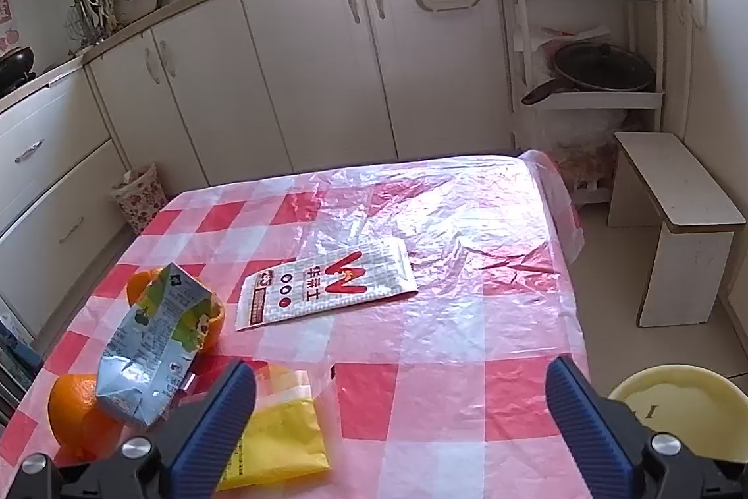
Q: If this photo were mirrored left to right, would the part of the yellow bin at (688, 402) end up on the right half?
A) no
B) yes
A: A)
Q: For the part of the yellow bin at (688, 402) to be kept by the crop, which half of the frame should be trimmed off, right or left?
A) right
B) left
A: B)
